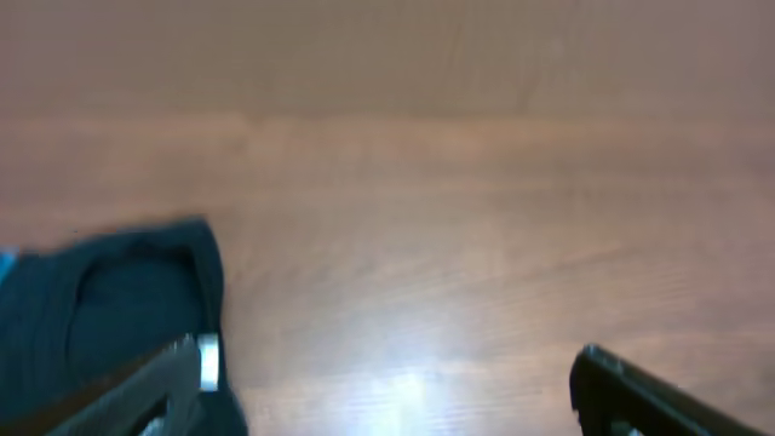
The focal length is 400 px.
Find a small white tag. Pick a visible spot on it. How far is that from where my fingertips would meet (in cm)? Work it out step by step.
Where the fingertips would meet: pixel (384, 358), depth ≈ 9.5 cm
Small white tag: pixel (208, 339), depth ≈ 29.6 cm
Forward = object depth − fingertip depth = 29.6 − 9.5 = 20.1 cm
Right of the fingertips ≈ -13.5 cm
Down from the fingertips ≈ 5.8 cm
Total distance = √(forward² + right² + down²) = √(20.1² + (-13.5)² + 5.8²) = 24.9 cm
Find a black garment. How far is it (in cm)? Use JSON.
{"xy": [105, 298], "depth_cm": 28.9}
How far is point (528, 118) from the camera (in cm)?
65.1
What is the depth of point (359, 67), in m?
0.529
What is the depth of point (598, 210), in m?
0.548
